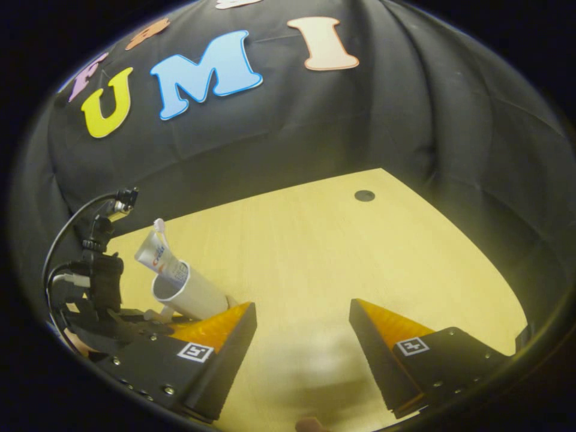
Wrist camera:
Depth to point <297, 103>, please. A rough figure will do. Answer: 0.46 m from the camera.
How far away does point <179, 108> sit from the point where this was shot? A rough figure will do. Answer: 0.43 m, roughly.
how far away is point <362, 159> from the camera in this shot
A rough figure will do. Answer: Looks like 0.57 m.
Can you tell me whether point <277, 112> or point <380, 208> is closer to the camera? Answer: Point <380, 208> is the nearer one.
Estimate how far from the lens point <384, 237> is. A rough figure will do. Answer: I'd say 0.33 m.
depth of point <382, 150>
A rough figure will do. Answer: 0.55 m from the camera.
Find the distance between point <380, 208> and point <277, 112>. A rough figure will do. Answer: About 0.40 m.
